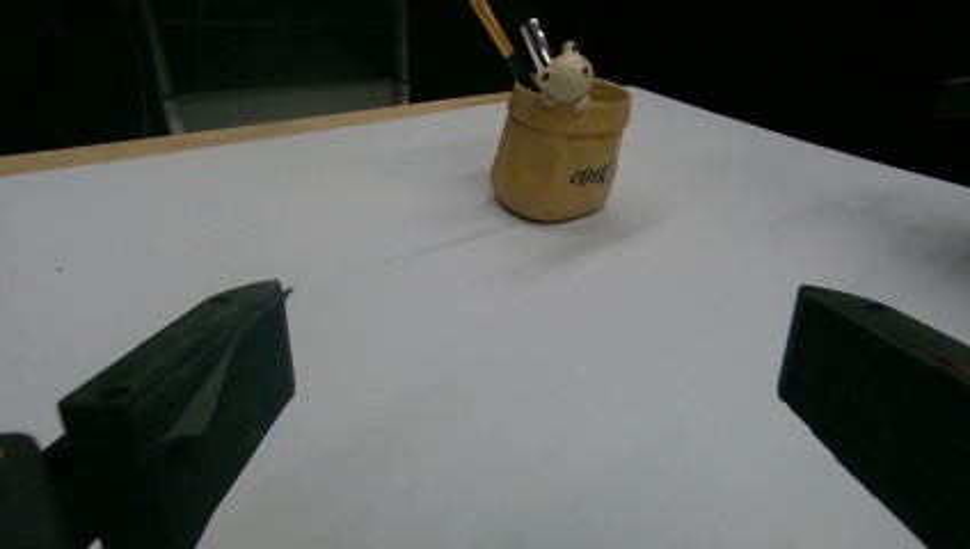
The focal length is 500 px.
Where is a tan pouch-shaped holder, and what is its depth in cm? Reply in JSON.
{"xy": [554, 165], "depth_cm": 30.0}
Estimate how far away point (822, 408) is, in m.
0.080
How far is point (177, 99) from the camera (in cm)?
143.7
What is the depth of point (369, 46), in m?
1.655
